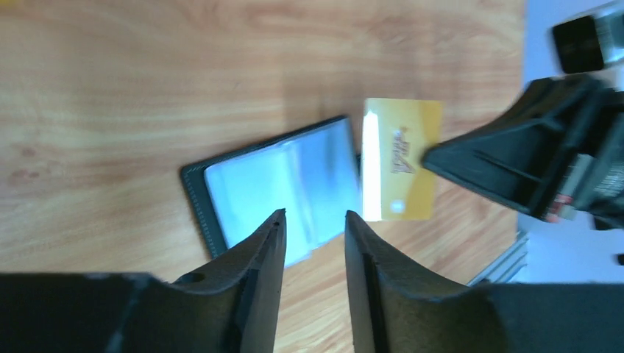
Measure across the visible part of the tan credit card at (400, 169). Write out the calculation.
Real size ≈ 8.2 cm
Opposite edges: (398, 219), (403, 99)
Size in pixels = √((403 − 398)² + (219 − 99)²) = 120 px
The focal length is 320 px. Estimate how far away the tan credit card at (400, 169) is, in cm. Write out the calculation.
Depth = focal length × real size ÷ size in pixels = 320 × 8.2 ÷ 120 = 21.9 cm
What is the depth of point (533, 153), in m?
0.22
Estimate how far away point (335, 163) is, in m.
0.28
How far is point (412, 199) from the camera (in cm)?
22.3
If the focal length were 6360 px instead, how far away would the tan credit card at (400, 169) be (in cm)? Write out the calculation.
Depth = focal length × real size ÷ size in pixels = 6360 × 8.2 ÷ 120 = 434.6 cm
